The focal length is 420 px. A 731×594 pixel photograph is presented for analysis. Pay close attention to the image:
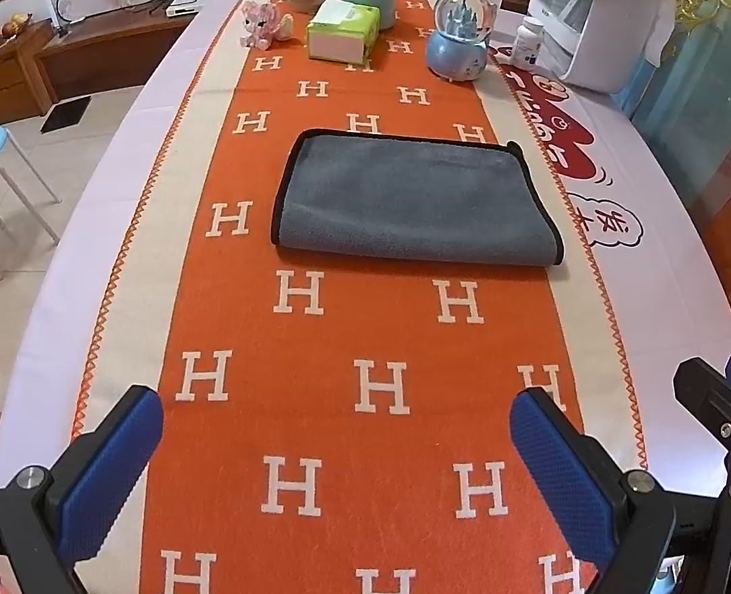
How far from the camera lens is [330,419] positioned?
28.7 cm

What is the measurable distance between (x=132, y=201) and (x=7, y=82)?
6.662 ft

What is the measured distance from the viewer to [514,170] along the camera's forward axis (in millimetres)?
421

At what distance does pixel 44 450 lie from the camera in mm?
240

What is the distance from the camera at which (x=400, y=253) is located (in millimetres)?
348

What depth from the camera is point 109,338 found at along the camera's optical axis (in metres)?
0.298

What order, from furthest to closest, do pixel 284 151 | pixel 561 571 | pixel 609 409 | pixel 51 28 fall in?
1. pixel 51 28
2. pixel 284 151
3. pixel 609 409
4. pixel 561 571

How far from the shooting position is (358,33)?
1.616 feet

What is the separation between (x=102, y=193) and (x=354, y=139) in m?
0.286

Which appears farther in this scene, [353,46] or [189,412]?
[353,46]

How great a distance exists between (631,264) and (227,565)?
0.465m

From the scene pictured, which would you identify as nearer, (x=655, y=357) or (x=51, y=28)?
(x=655, y=357)

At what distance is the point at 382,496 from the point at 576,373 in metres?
0.189

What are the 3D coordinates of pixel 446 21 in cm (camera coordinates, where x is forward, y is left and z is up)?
(47.8, -12.1, 37.7)

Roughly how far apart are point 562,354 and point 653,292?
15.6 cm

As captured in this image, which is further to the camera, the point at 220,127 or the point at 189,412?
the point at 220,127

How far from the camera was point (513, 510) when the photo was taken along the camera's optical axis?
0.260 meters

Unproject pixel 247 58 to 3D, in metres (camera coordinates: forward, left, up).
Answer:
(0.535, 0.173, 0.358)

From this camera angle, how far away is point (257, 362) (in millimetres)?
304

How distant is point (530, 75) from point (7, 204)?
1.842 m

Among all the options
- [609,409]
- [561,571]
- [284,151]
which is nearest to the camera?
[561,571]

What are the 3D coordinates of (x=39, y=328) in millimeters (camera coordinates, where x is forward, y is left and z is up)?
(292, 293, -34)

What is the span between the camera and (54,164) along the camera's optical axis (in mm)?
1320
